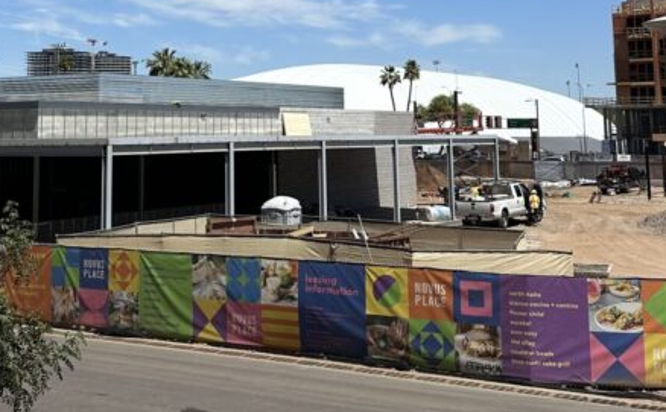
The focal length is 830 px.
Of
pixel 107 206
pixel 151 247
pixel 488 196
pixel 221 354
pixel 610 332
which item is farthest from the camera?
pixel 488 196

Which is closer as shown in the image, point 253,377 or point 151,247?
point 253,377

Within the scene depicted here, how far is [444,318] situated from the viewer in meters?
18.3

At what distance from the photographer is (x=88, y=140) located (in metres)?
33.1

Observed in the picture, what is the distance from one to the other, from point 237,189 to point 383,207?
10.7 m

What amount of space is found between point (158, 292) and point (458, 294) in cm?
837

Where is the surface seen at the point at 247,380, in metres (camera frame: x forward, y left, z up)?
(17.71, 1.85, -3.77)

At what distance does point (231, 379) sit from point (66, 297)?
7.80 metres

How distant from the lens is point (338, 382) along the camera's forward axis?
17671 mm

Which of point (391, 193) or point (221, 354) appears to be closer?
point (221, 354)

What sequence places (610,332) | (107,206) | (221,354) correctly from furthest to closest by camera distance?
(107,206) → (221,354) → (610,332)

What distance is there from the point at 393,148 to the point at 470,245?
28.7 metres

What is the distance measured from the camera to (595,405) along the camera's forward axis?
16.1 m

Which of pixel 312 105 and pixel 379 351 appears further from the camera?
pixel 312 105

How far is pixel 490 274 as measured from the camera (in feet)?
57.9

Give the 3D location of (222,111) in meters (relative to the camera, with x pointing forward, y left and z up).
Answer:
(47.37, 6.27, 5.34)

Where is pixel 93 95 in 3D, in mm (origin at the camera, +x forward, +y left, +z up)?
(49427, 14357, 6679)

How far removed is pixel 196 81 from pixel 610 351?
44.0 metres

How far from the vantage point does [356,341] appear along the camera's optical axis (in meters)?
19.5

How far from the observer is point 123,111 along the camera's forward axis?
39970mm

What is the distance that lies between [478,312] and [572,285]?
203cm

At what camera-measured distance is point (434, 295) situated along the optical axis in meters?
18.4

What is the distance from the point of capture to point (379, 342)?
19.1 m
